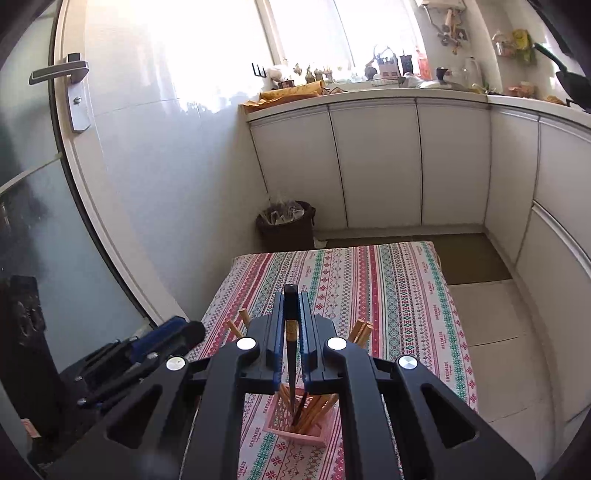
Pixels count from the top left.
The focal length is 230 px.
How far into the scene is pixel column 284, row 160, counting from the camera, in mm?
Its depth is about 1071 millimetres.
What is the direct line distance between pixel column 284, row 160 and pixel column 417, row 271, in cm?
Best guess: 81.9 centimetres.
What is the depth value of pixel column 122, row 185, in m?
Approximately 0.427 metres.
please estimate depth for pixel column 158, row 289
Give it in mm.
412 millimetres, roughly.
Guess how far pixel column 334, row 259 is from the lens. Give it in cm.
Maybe 62.7 centimetres.
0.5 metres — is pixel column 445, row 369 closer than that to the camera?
Yes.
